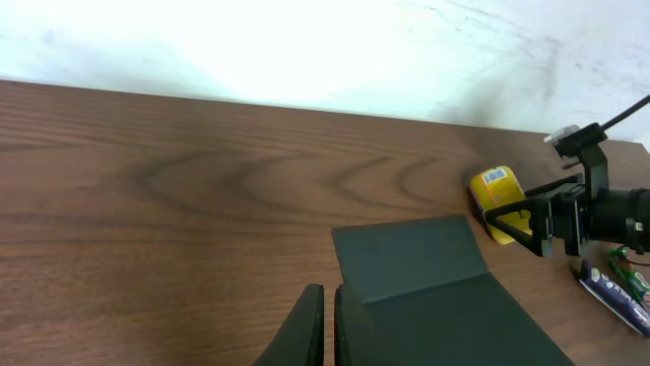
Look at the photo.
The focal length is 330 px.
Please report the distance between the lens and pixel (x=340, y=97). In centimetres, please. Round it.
43
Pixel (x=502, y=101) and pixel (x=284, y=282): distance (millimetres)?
448
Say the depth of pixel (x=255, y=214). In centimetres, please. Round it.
32
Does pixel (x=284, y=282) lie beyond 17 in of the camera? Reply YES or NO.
NO
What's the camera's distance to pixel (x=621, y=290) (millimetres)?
458
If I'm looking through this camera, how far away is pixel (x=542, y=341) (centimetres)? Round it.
34
